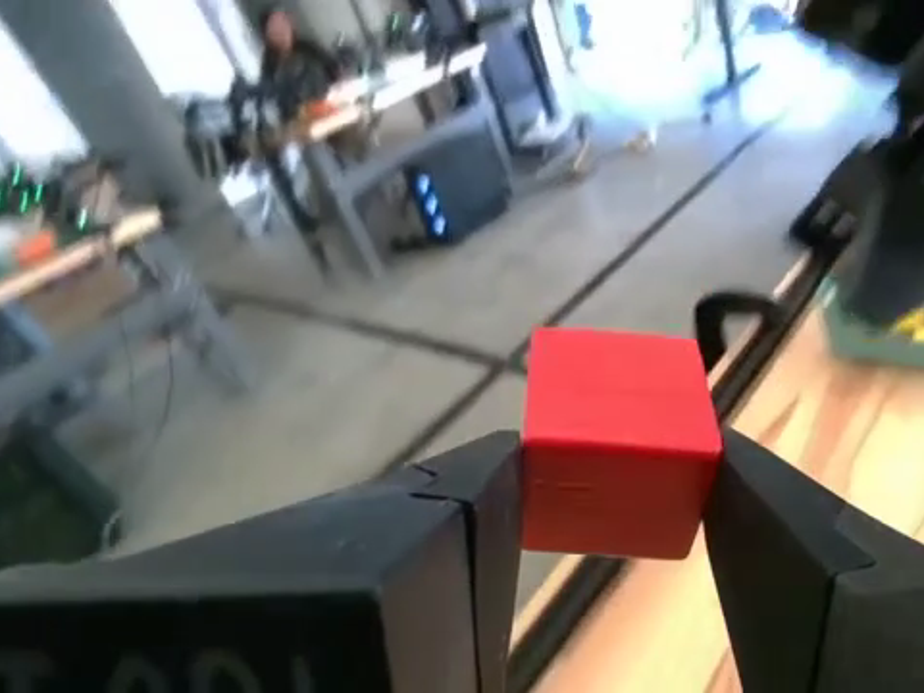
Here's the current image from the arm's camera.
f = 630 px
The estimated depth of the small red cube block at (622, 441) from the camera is 9.7 cm.
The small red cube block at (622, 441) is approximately 3.1 cm in width.
